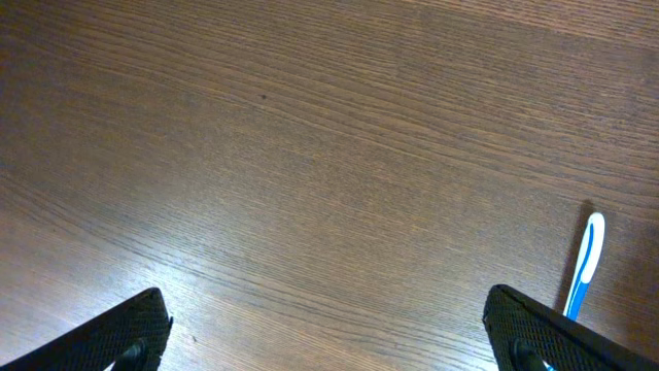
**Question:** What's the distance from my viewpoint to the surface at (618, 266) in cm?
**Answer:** Approx. 23.6 cm.

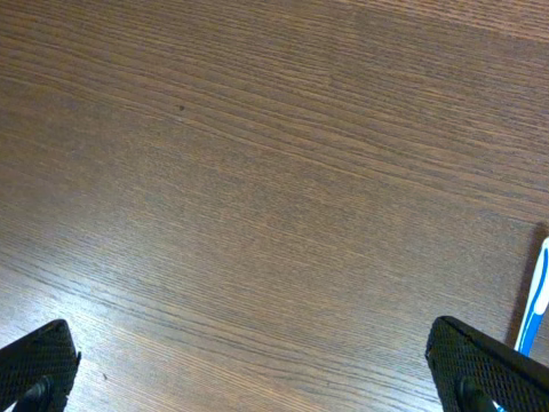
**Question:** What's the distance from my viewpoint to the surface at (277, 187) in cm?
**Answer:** Approx. 26.8 cm.

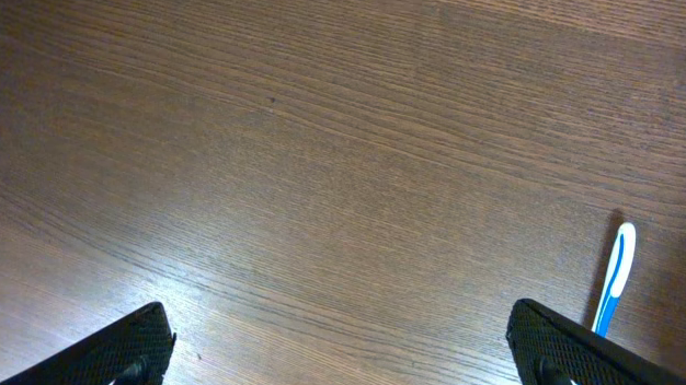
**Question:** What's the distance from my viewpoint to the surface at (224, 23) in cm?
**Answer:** Approx. 27.4 cm.

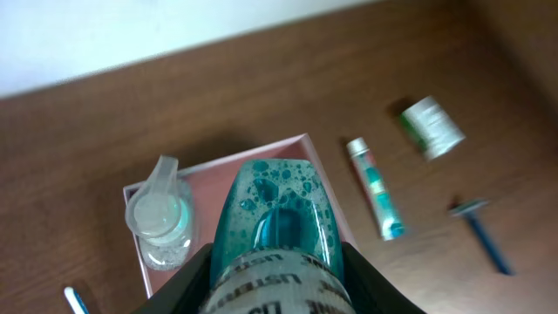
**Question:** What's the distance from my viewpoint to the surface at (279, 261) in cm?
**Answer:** Approx. 6.3 cm.

